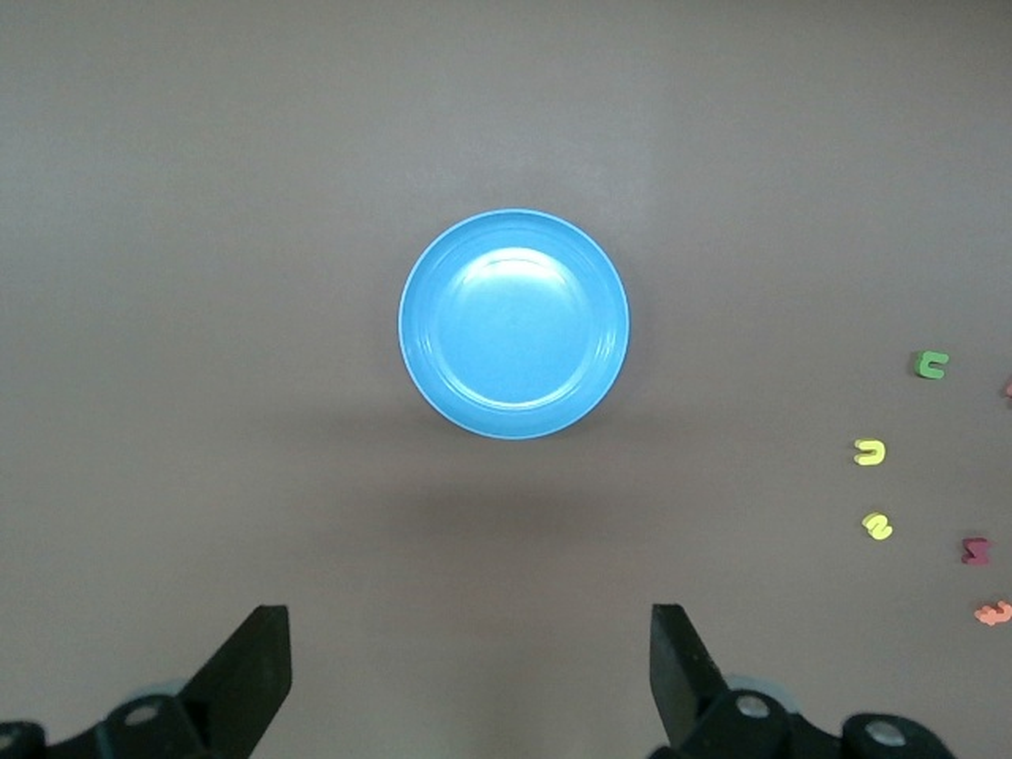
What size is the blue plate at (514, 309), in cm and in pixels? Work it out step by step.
Physical size ≈ 19.5 cm
Edge pixels: (513, 209), (513, 438)
Apparent size = 438 - 209 = 229 px
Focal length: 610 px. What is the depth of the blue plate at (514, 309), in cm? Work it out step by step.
Depth = focal length · physical size / apparent size = 610 · 19.5 / 229 = 51.9 cm
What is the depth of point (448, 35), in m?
0.505
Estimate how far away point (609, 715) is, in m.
0.607
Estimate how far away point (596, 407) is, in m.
0.558
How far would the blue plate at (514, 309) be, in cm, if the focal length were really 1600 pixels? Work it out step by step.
Depth = focal length · physical size / apparent size = 1600 · 19.5 / 229 = 136.2 cm
